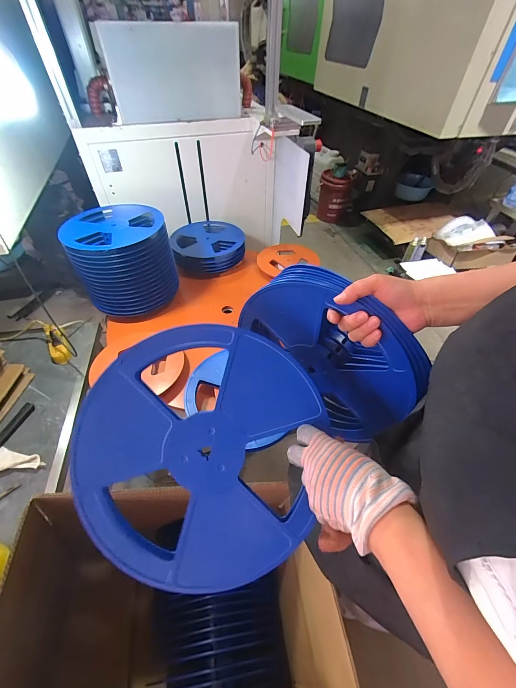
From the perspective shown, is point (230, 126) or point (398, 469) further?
point (230, 126)

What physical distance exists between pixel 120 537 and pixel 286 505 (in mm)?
542

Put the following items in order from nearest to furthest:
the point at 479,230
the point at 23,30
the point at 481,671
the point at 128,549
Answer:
1. the point at 481,671
2. the point at 128,549
3. the point at 23,30
4. the point at 479,230

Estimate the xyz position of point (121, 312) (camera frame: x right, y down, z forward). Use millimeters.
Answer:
(-469, -108, 1005)

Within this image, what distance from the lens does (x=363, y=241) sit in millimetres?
2422

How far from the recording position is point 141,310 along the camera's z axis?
1034 millimetres

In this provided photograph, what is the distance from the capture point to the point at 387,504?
27.8cm

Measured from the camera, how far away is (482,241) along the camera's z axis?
1.914 metres

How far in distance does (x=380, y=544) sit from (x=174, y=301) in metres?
1.000

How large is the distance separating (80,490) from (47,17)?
1.304 metres

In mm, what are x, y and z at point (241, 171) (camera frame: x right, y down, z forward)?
(-74, -760, 1287)

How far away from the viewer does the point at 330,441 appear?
0.338 m

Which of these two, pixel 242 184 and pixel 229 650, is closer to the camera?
pixel 229 650

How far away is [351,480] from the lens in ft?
0.997

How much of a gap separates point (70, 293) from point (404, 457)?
1.994 metres

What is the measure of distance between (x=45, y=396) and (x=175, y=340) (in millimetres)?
770

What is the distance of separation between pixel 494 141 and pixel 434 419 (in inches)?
104.40

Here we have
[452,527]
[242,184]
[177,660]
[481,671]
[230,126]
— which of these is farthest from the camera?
[242,184]

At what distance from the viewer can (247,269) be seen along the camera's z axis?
1.252 meters

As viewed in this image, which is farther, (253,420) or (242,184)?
(242,184)

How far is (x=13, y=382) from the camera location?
88.3cm

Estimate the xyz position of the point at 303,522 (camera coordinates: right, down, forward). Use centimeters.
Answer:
(5.7, 22.3, 36.5)

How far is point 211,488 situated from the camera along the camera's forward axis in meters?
0.364
